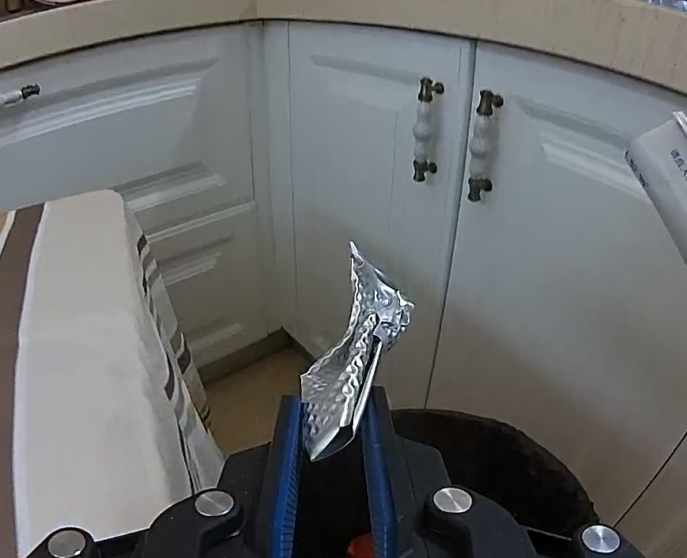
Along the camera's viewing axis, pixel (162, 98) is 26 inches out.
Along the camera's viewing axis, pixel (565, 408) is 20 inches out.
The distance from the camera to pixel (126, 265) is 11 inches.
